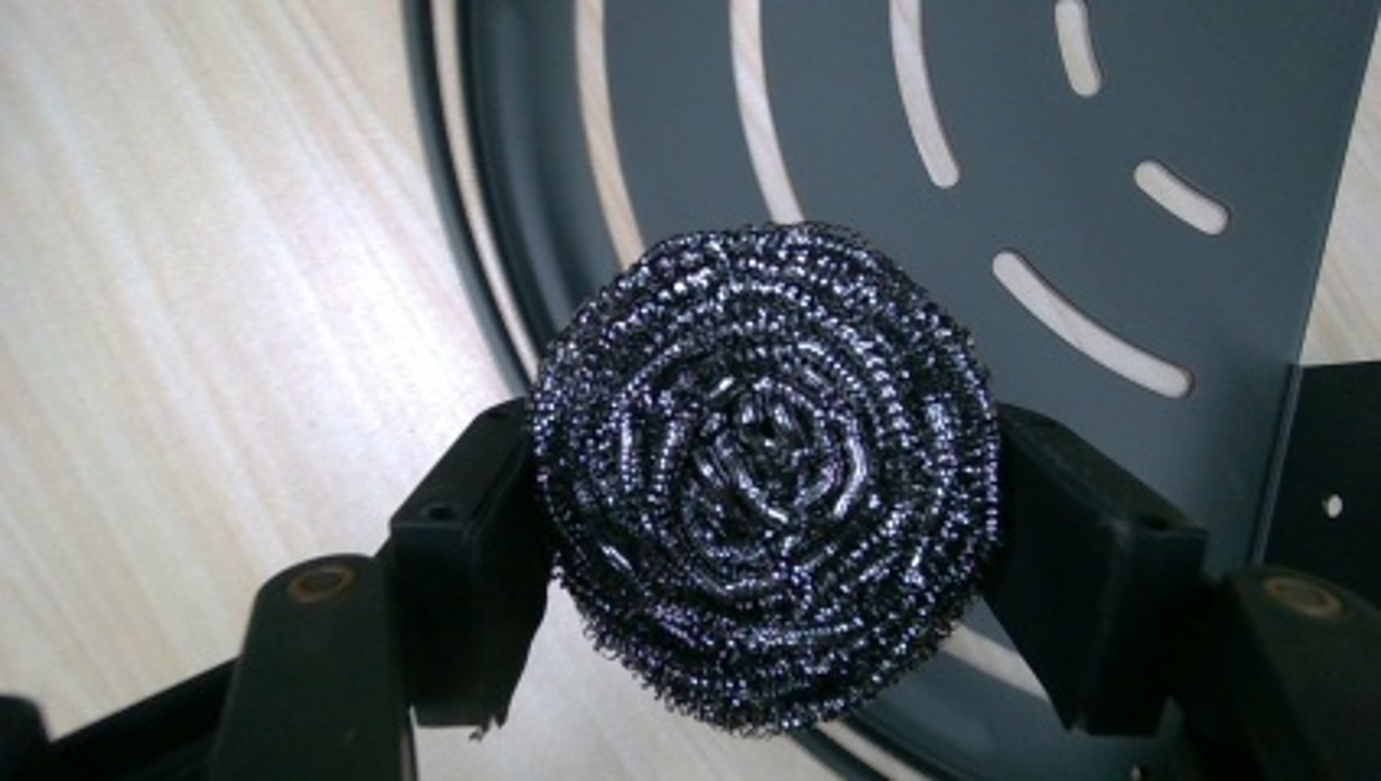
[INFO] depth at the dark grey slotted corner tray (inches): 6.7
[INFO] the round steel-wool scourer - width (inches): 1.9
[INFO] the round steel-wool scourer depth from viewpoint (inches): 2.7
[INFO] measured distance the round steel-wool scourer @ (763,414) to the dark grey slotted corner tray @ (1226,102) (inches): 6.9
